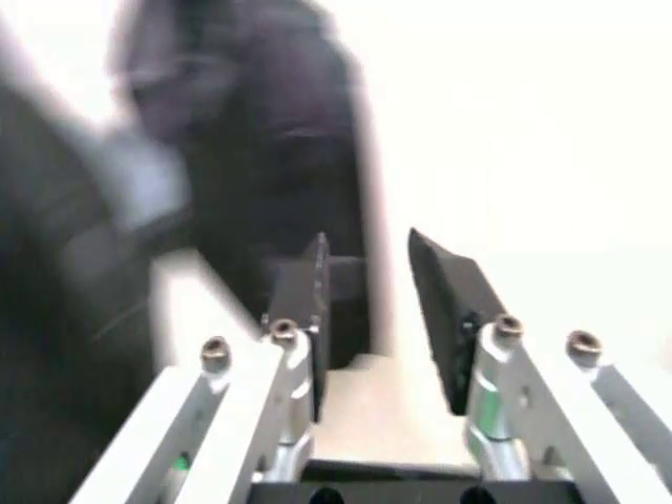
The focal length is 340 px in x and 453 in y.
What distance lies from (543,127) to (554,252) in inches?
4.02

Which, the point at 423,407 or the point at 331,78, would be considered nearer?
the point at 331,78

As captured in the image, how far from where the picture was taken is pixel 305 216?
1.175 ft

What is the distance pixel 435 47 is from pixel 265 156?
0.193 metres

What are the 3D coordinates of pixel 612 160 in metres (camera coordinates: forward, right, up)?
(0.335, 0.280, 0.071)

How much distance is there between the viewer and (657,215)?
0.339 meters

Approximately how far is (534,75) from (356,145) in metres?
0.184

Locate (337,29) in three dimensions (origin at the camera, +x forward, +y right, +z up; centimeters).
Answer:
(35.8, 0.6, 17.8)

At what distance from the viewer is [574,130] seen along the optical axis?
0.335 m

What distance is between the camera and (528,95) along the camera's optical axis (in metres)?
0.336

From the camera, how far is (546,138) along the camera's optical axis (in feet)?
1.121

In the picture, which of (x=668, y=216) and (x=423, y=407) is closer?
(x=668, y=216)

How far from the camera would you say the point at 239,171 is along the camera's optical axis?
0.371m

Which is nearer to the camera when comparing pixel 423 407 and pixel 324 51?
pixel 324 51

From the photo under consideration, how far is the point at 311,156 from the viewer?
34.0 cm

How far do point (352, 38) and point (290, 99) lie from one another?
0.087 m

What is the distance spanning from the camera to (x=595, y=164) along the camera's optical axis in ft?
1.111

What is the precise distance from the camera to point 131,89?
1.243 feet

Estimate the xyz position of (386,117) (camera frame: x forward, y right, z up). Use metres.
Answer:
(0.368, 0.059, 0.112)

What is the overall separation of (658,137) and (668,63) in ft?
0.161

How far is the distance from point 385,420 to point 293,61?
0.350m
